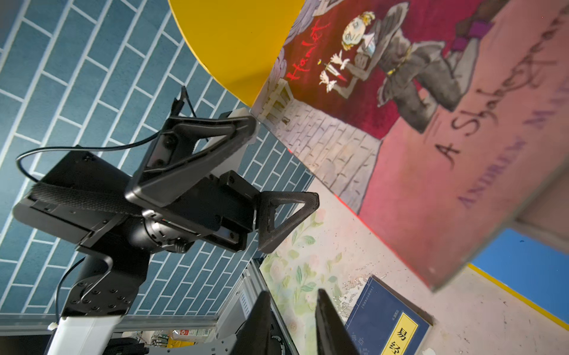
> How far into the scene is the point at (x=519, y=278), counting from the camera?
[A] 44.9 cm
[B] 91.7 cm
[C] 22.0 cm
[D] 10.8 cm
[C] 22.0 cm
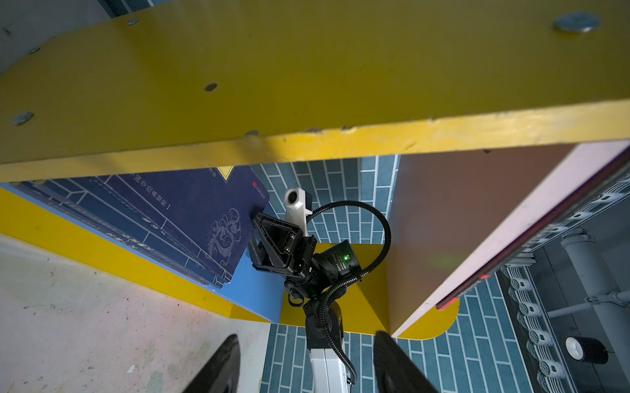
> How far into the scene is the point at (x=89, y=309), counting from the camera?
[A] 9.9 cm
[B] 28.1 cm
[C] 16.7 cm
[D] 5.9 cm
[B] 28.1 cm
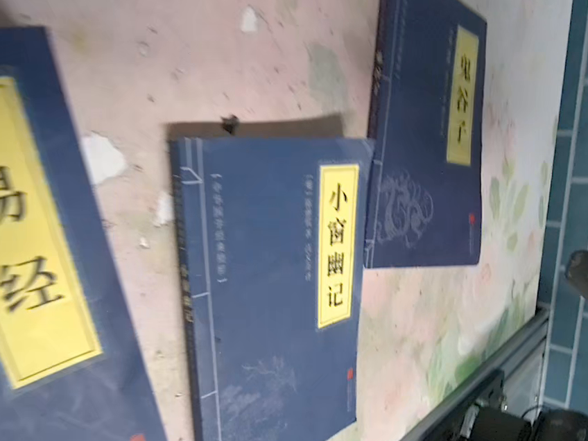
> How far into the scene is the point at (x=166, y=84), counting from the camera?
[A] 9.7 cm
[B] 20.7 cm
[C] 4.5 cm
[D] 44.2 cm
[B] 20.7 cm
